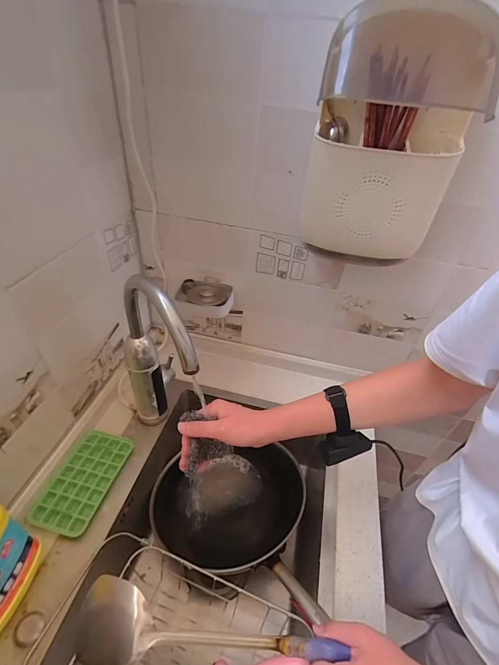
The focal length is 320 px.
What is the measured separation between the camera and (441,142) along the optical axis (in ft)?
1.547

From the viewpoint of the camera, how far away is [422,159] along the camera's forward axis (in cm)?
41.9

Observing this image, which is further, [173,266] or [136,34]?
[173,266]

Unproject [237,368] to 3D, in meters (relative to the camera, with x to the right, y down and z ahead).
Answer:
(-0.033, 0.101, 0.847)

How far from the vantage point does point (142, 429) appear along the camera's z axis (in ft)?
2.185

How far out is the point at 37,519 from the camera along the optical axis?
0.513m

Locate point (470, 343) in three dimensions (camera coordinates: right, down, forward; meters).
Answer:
(0.225, 0.012, 0.326)

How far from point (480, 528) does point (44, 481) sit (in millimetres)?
640

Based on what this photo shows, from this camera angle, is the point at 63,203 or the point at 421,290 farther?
the point at 421,290

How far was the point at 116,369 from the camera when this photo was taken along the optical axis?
721 millimetres

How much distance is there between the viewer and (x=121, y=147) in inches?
23.84

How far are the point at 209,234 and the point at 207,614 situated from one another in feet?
2.237

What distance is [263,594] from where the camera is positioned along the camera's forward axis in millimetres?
527

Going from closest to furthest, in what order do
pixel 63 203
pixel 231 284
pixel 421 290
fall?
pixel 63 203, pixel 421 290, pixel 231 284

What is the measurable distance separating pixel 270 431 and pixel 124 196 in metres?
0.532

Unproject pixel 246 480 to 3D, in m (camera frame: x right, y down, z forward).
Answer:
(-0.008, 0.363, 0.756)

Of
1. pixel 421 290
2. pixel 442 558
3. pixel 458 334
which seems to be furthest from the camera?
pixel 421 290

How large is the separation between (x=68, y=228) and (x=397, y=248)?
531mm

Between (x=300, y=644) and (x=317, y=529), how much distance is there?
35.5 centimetres

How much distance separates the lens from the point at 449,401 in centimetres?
40.3

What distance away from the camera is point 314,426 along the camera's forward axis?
0.437 meters

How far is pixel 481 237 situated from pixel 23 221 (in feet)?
2.360
